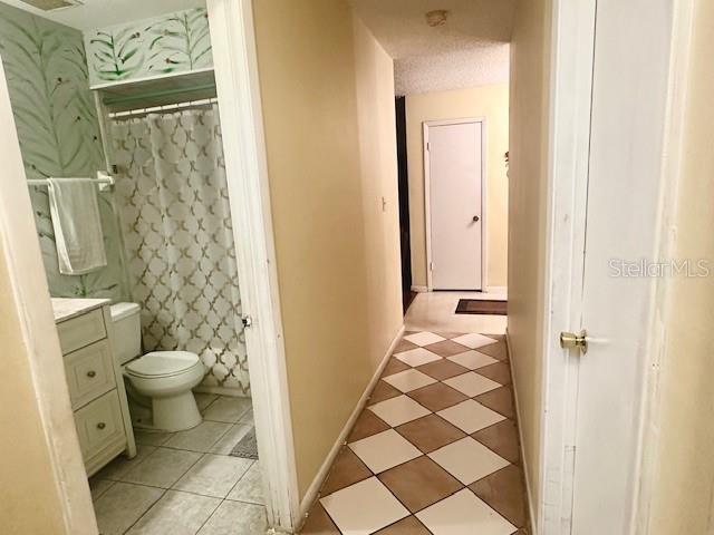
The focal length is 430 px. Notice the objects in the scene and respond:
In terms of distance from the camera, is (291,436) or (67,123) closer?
(291,436)

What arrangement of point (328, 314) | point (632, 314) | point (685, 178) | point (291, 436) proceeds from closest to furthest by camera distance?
point (685, 178) < point (632, 314) < point (291, 436) < point (328, 314)

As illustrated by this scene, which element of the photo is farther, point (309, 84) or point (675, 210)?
point (309, 84)

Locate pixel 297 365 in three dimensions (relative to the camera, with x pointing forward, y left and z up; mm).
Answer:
(1738, 243, -398)

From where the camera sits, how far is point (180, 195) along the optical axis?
2744 mm

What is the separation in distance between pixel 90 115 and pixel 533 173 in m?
2.56

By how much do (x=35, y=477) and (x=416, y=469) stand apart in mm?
1625

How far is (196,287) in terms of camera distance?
2.83 m

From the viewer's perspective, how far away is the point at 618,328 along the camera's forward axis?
1001mm

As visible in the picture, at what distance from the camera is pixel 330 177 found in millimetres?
2066

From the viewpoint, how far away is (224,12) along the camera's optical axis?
53.0 inches

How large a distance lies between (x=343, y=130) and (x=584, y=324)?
60.3 inches

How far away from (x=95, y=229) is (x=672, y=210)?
2769 millimetres

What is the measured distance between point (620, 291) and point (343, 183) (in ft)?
4.92

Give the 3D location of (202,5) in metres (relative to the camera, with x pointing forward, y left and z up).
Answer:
(2.37, 0.86, 1.46)

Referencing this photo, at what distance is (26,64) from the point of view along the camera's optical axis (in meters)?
2.21

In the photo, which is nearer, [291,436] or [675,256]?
[675,256]

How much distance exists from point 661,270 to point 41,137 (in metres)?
2.81

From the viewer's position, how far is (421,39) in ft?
9.81

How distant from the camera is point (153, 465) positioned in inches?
85.4

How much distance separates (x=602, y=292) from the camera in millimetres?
1088

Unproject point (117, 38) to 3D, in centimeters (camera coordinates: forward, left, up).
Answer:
(251, 141, 135)

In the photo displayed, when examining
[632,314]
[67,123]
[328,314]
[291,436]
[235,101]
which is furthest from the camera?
[67,123]
